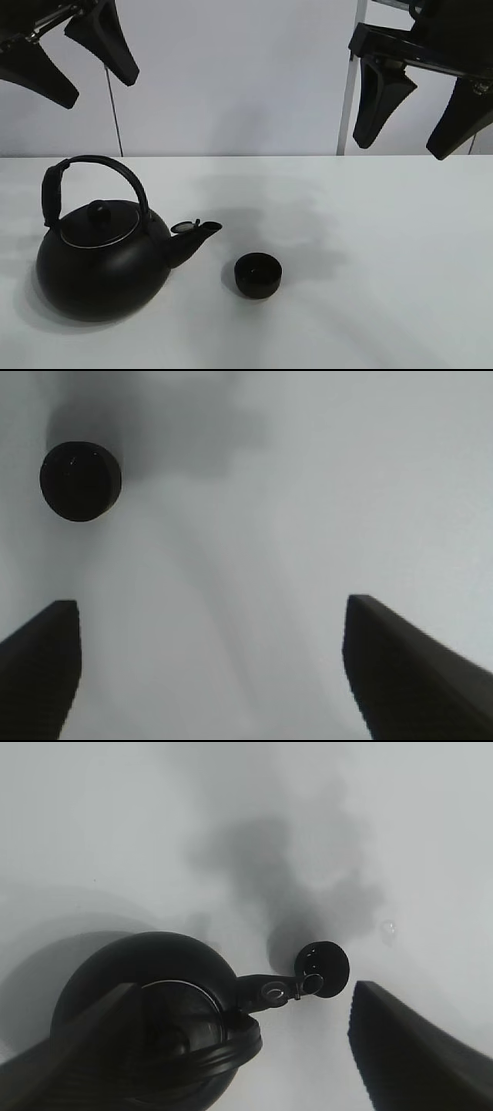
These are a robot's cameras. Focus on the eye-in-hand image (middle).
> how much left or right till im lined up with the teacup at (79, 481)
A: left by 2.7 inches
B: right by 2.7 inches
A: left by 2.7 inches
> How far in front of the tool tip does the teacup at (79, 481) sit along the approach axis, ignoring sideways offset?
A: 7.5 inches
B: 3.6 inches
A: 7.5 inches
